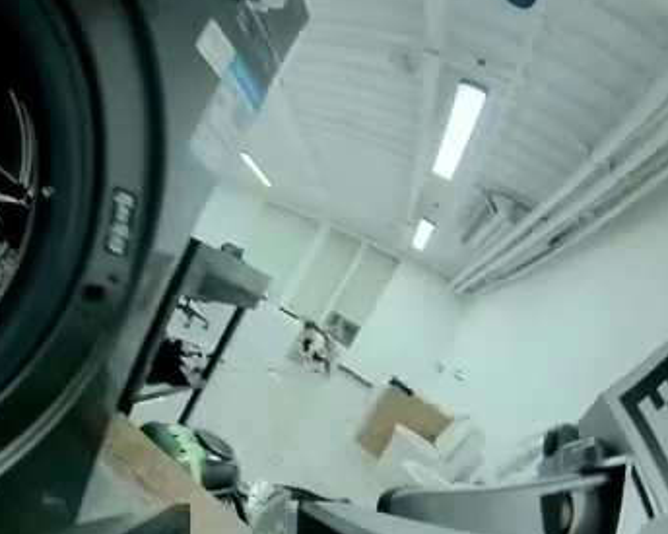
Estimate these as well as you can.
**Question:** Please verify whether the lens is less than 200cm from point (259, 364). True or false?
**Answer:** false

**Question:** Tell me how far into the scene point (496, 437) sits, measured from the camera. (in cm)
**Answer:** Estimated at 184.8cm.

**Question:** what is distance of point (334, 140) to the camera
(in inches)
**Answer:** I'd estimate 151.8in.

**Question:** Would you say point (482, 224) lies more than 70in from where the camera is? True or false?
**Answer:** true

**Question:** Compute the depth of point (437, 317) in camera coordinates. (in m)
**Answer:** Approximately 5.078m.

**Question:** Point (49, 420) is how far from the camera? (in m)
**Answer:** Maybe 0.158m.

